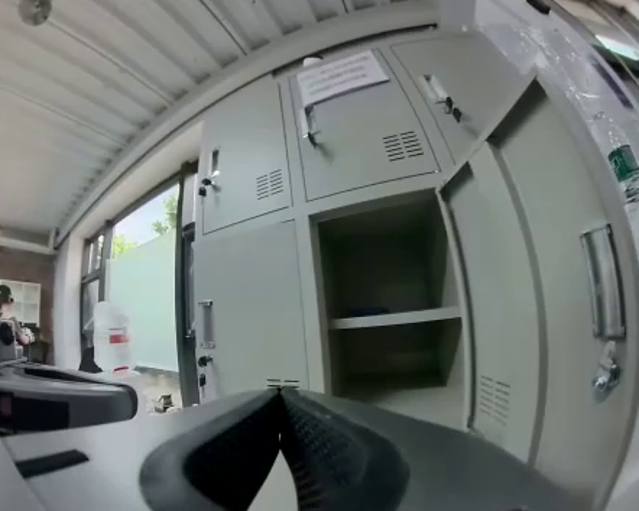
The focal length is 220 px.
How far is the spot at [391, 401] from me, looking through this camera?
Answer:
Estimated at 17.6 inches.
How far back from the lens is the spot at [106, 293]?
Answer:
Looks like 73.3 inches.
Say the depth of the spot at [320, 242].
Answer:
It's roughly 18.0 inches from the lens.
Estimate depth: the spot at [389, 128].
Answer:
It's roughly 16.8 inches from the lens.
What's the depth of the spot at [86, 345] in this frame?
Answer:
Maybe 73.5 inches.
